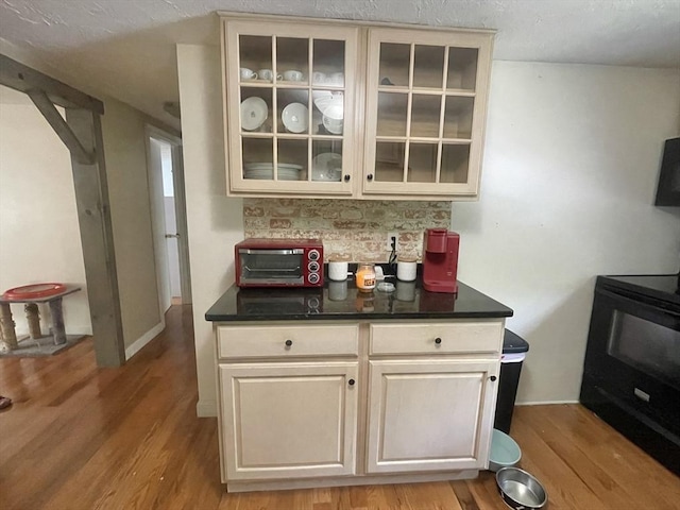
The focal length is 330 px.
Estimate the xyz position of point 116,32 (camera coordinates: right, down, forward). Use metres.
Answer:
(-1.01, -1.01, 1.50)

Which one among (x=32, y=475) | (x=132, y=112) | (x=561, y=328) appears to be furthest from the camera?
(x=132, y=112)

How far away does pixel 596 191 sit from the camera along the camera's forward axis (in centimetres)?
199

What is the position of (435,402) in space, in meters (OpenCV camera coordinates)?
(0.41, 0.64, 1.44)

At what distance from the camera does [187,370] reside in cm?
258

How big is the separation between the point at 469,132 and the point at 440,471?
63.7 inches

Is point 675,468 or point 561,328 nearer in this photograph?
point 675,468

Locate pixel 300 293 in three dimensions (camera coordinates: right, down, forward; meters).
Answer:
(-0.19, 0.19, 1.61)

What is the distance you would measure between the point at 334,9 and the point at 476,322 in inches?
56.2

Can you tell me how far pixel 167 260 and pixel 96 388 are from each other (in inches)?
68.4

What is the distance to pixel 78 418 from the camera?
201 cm

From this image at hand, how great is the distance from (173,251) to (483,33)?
4068 mm

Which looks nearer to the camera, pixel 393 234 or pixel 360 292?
pixel 360 292

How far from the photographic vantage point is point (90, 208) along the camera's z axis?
7.93 ft

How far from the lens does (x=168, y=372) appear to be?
2.55m

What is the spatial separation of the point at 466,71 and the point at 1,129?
3682 mm

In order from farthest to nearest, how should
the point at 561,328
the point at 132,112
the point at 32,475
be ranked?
the point at 132,112, the point at 561,328, the point at 32,475

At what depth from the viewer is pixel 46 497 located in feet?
4.83

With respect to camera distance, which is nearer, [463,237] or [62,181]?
[463,237]

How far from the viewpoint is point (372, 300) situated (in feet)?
5.00

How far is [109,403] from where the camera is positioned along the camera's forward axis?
2158 mm

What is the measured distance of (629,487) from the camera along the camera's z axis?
157 centimetres

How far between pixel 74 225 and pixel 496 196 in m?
3.50
